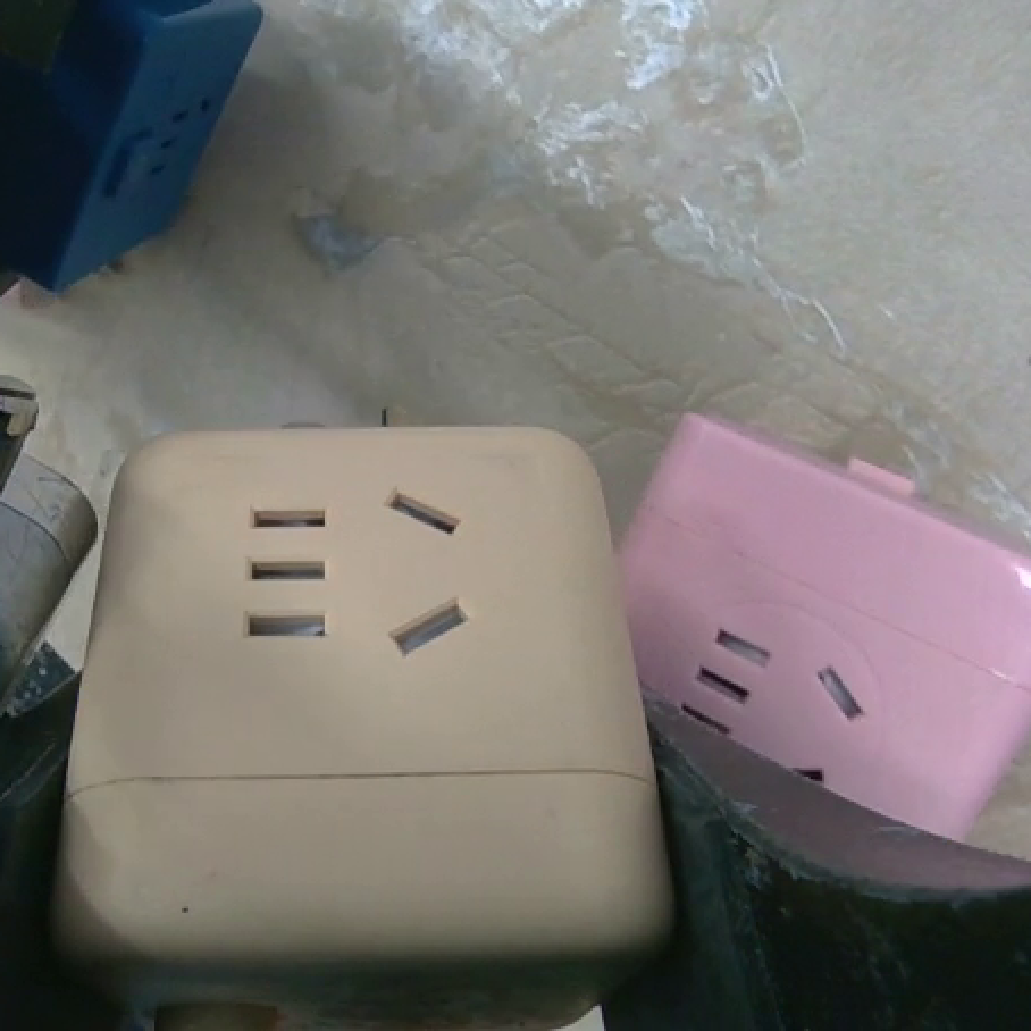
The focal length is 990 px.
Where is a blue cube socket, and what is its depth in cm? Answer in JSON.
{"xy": [62, 146], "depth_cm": 17.9}
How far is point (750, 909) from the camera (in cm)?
7.3
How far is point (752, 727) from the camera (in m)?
0.14
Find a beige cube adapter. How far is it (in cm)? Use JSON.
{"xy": [364, 855], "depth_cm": 8.5}
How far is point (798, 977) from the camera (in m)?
0.07
